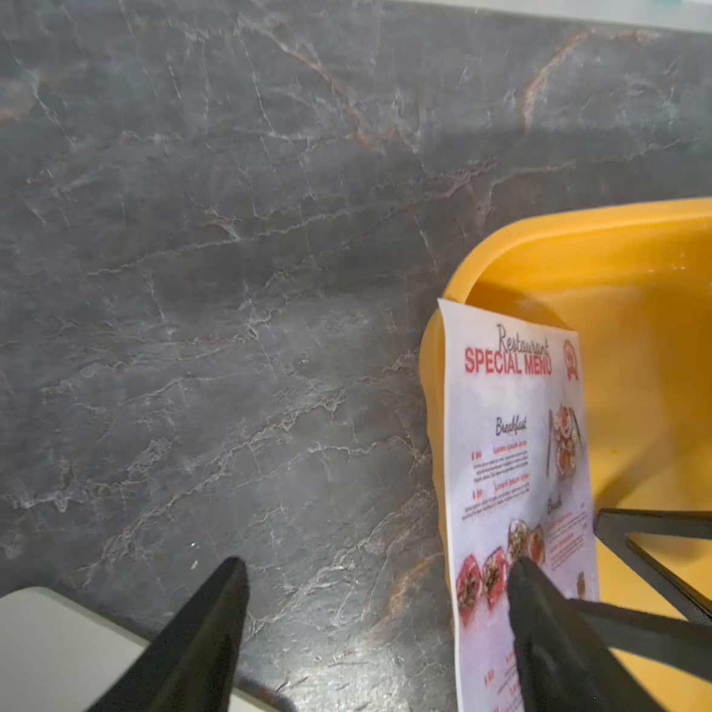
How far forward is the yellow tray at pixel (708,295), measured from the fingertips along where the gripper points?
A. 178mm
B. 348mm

A. 178mm

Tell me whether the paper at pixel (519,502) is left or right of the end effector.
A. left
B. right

B. right

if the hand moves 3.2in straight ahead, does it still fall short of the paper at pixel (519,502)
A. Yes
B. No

B. No

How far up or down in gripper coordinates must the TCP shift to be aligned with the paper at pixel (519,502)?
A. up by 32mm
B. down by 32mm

B. down by 32mm

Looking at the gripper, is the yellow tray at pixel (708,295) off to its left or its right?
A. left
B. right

B. right

